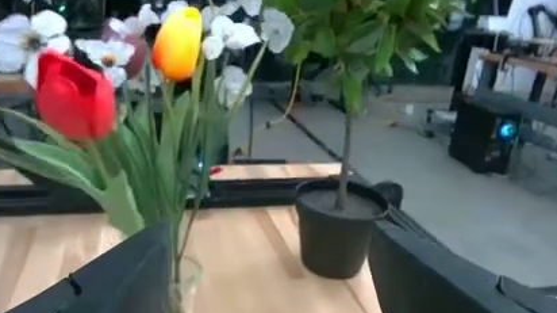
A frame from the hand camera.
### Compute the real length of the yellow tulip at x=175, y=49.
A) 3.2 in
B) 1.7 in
B) 1.7 in

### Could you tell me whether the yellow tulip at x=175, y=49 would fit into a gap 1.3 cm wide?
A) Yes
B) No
B) No

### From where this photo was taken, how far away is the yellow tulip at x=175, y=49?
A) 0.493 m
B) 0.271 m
B) 0.271 m

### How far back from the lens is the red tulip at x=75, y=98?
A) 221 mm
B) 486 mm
A) 221 mm

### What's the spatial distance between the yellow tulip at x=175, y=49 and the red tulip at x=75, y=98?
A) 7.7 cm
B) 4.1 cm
A) 7.7 cm

